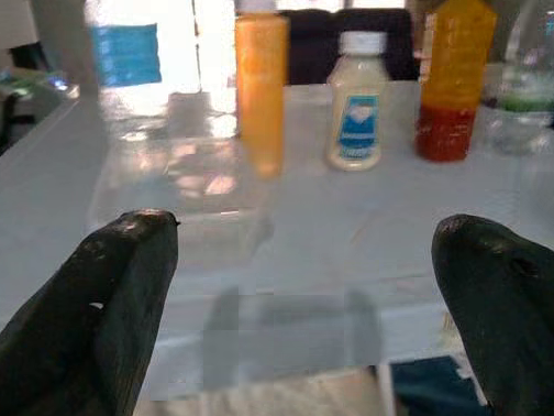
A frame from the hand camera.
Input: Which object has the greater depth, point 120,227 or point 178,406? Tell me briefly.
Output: Point 178,406, by depth.
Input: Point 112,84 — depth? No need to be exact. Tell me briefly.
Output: Roughly 41 cm from the viewpoint.
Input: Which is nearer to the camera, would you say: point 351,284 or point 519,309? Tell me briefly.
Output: It looks like point 519,309 is nearer.
